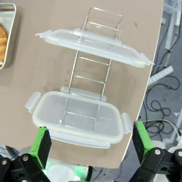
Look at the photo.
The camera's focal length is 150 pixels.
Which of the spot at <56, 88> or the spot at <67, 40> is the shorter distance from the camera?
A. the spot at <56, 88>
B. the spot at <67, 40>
B.
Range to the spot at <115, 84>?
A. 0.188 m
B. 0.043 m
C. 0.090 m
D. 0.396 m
D.
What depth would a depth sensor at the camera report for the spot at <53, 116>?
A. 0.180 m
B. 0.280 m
B.
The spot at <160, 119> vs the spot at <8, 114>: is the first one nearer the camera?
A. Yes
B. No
B.
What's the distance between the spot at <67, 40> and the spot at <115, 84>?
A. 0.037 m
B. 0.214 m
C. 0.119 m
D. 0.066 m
B.
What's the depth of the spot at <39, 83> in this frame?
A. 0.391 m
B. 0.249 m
A.
